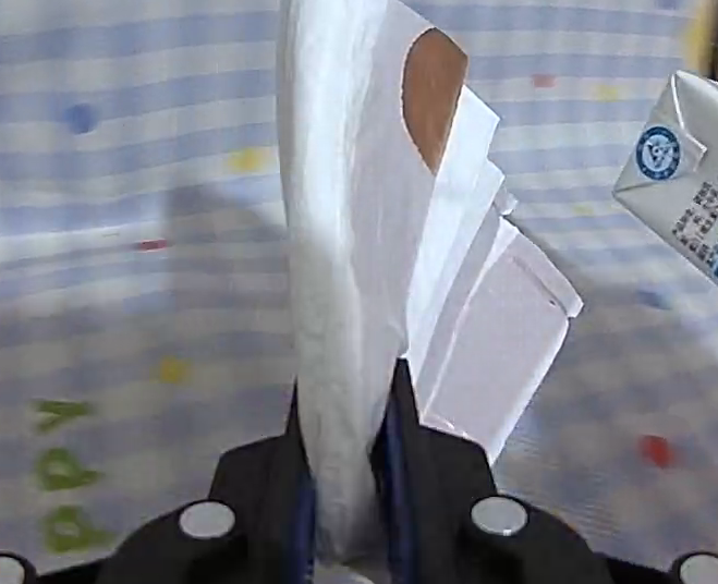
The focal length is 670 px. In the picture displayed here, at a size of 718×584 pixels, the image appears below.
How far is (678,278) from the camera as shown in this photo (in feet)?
1.098

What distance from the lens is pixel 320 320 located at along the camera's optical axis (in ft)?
0.352

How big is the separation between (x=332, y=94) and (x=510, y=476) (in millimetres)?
147

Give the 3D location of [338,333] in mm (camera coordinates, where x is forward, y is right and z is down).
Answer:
(107, -3, 7)

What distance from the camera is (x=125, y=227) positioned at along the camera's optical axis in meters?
0.314

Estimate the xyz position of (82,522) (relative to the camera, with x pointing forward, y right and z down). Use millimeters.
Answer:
(185, -84, 72)

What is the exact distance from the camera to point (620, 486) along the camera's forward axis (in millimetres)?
215

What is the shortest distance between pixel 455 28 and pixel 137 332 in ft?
0.752

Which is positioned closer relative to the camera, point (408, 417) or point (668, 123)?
point (408, 417)

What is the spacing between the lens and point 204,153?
31.6cm

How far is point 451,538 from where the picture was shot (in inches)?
3.17

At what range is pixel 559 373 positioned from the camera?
0.844 feet

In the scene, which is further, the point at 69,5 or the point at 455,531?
the point at 69,5

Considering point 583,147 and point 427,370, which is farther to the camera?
point 583,147

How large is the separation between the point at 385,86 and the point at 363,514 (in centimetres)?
8.2

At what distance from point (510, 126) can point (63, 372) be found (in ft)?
0.950

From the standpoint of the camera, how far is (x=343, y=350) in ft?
0.350

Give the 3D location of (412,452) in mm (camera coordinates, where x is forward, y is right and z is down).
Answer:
(97, 8, 24)

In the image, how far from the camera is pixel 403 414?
0.345ft

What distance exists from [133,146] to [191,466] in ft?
0.525

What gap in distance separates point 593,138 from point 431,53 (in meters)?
0.307

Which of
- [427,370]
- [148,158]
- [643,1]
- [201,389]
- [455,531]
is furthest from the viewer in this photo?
[643,1]

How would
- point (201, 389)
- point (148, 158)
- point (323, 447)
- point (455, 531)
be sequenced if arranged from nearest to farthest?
point (455, 531) < point (323, 447) < point (201, 389) < point (148, 158)
